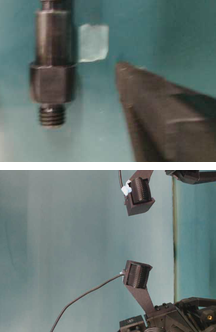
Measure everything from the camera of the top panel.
Could you tell me how far apart the small pale tape scrap near (x=94, y=43) and the shaft near (x=50, y=67) really are in centimetres? Answer in JSON.
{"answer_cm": 2.5}
Range to the small pale tape scrap near (x=94, y=43) in centimetres? Answer in JSON.
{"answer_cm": 16.5}
What's the minimum gripper opening that fits around the small pale tape scrap near (x=94, y=43) in centimetres? Answer in JSON.
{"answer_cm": 1.3}
What depth would a depth sensor at the camera report for the shaft near (x=50, y=67) in centimetres? Answer in JSON.
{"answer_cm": 15.2}
